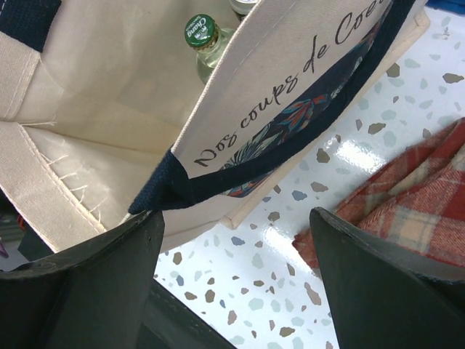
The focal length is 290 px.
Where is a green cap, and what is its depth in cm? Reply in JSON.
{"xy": [200, 27], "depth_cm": 22.5}
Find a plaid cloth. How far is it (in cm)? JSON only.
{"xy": [410, 205], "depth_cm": 28.0}
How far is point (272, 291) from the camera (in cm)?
37.1
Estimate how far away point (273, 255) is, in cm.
37.2
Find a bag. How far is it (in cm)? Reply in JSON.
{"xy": [97, 98], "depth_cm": 24.6}
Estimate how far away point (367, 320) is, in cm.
8.3
